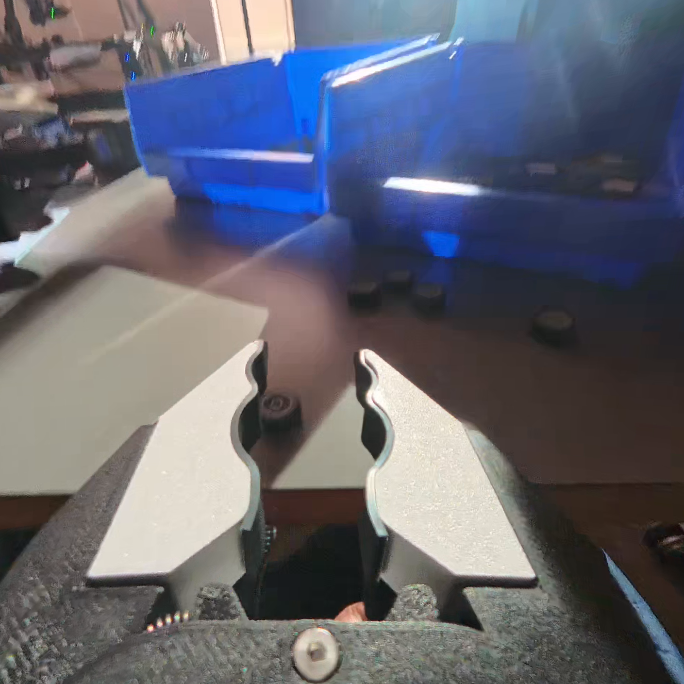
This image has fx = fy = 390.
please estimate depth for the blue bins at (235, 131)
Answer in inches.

19.9 in

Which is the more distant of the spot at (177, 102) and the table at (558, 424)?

the spot at (177, 102)

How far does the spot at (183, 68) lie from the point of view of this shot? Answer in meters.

2.700 m

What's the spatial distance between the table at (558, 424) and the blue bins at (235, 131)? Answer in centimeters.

49.6 cm

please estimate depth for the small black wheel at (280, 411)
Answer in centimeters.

17.3 cm

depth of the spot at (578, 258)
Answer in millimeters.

247 mm

